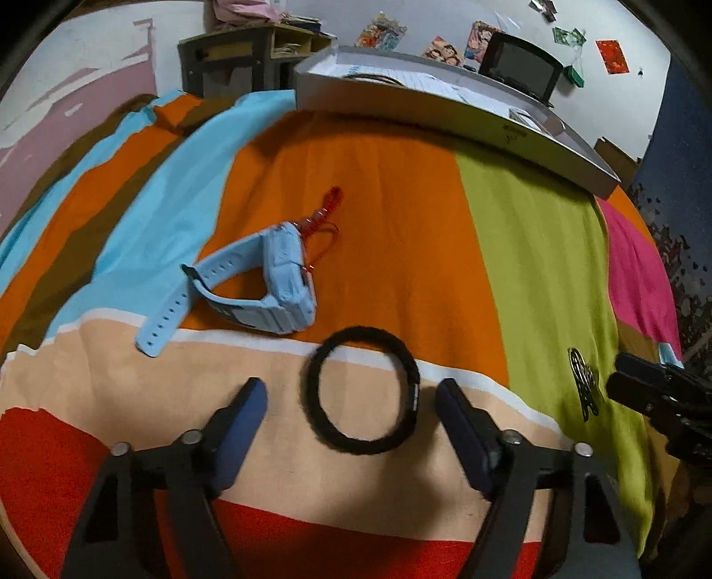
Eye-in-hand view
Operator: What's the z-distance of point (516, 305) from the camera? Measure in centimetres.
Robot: It's roughly 15.3 cm from the lens.
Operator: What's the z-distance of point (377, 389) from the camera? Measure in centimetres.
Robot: It's roughly 12.2 cm from the lens.
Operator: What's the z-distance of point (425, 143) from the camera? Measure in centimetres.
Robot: It's roughly 18.5 cm from the lens.
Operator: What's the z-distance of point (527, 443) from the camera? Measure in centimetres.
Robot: It's roughly 6.6 cm from the lens.
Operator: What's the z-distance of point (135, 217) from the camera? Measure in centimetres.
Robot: It's roughly 22.6 cm from the lens.
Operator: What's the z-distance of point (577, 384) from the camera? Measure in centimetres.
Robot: It's roughly 14.8 cm from the lens.
